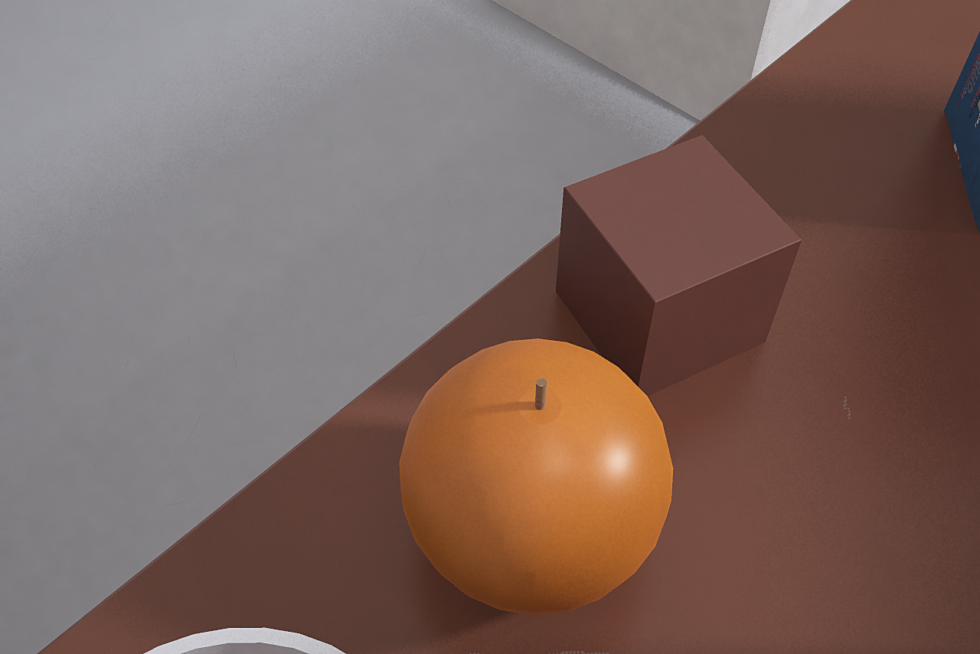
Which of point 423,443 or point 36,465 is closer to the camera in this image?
point 423,443

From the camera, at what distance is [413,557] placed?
0.297 meters

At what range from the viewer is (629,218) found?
12.14 inches

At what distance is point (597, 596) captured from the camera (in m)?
0.259

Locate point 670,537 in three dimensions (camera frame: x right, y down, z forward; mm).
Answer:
(53, 62, 301)

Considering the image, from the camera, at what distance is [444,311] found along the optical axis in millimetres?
1270

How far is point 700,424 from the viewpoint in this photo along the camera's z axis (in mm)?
325

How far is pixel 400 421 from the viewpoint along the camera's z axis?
1.069ft

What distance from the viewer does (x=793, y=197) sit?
38.6cm

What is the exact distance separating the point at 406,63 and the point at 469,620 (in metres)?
1.369

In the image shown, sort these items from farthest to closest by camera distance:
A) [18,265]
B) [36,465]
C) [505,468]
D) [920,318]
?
[18,265]
[36,465]
[920,318]
[505,468]

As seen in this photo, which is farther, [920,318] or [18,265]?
[18,265]

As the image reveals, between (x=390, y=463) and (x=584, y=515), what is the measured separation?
3.60 inches

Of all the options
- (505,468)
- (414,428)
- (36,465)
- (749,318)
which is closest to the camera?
(505,468)

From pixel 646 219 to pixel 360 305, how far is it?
3.245 feet

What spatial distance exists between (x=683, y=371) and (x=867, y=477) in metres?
0.064

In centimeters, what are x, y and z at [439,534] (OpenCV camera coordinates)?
(-1.3, 5.1, 25.2)

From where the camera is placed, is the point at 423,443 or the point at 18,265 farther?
the point at 18,265

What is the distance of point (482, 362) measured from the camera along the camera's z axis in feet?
0.867

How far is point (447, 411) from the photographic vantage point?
256 millimetres

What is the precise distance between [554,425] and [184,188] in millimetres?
1252

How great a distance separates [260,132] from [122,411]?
1.583 ft

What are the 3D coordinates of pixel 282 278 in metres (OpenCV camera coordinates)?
(-0.265, -0.062, 1.303)
